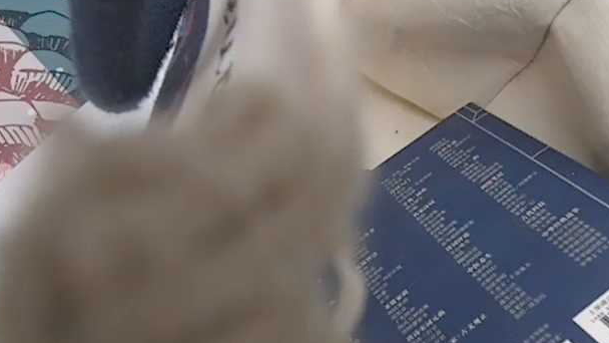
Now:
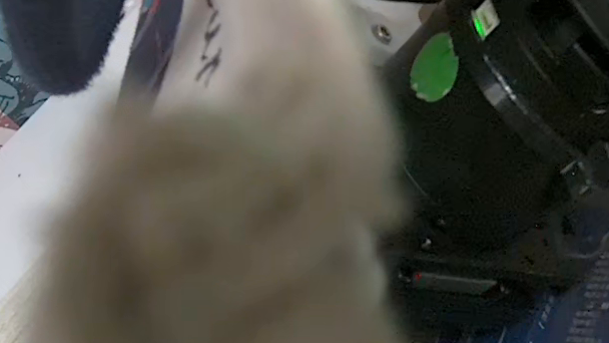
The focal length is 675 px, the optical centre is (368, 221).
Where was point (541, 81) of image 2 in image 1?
moved
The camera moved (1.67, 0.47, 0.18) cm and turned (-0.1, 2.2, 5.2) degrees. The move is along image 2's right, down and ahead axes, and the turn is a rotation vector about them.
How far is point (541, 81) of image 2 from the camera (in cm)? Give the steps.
Same point in image 1: it moved, so can't triangulate
Estimated depth ≈ 14.0 cm
